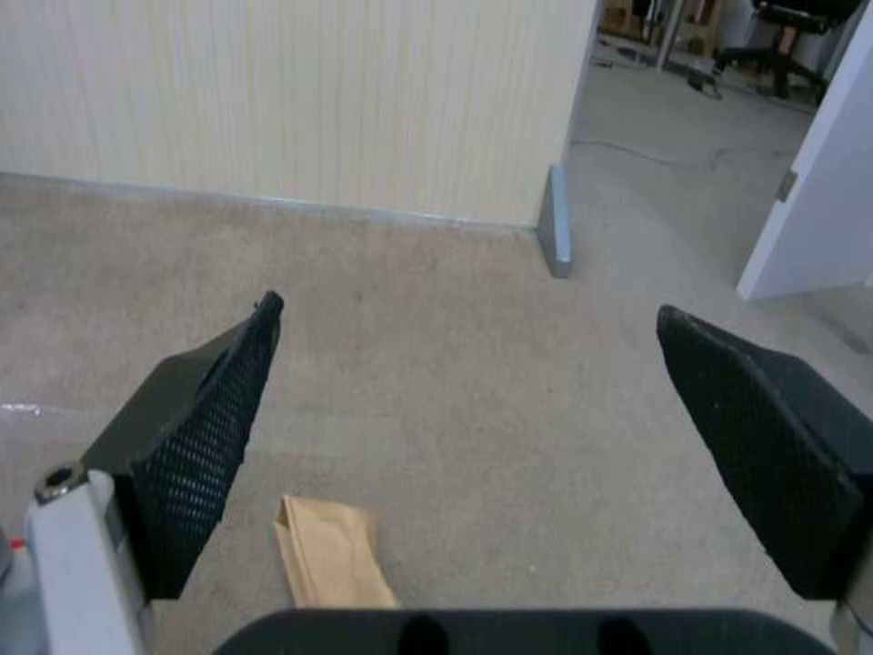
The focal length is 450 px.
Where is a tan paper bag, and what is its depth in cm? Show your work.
Pixel: (326, 538)
Edge pixels: (285, 566), (375, 542)
Size in pixels = sqrt((375 - 285)^2 + (566 - 542)^2) = 93 px
Actual size: about 8.1 cm
Distance = focal length * actual size / size in pixels = 450 * 8.1 / 93 = 39.2 cm
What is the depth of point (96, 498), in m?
0.068
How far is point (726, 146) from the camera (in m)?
1.729
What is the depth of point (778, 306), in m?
0.902
